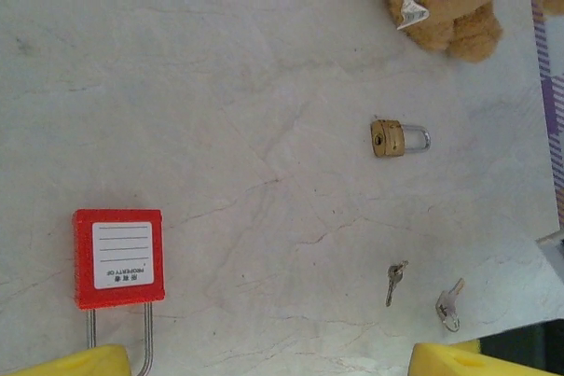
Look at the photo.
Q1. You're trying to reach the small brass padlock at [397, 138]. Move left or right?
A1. Right

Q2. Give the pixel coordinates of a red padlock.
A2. [117, 258]

